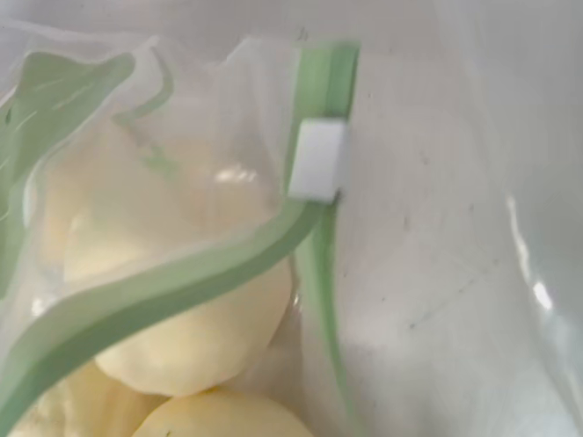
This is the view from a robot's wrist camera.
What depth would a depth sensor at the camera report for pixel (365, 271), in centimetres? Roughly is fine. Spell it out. Nineteen centimetres
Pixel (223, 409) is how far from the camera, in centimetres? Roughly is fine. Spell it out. Seventeen centimetres
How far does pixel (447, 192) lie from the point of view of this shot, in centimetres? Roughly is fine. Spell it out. Seventeen centimetres
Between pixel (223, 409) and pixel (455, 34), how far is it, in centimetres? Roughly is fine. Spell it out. Eleven centimetres
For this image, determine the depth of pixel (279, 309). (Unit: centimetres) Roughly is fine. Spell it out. Eighteen centimetres
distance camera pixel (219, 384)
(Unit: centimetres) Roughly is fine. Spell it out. Eighteen centimetres
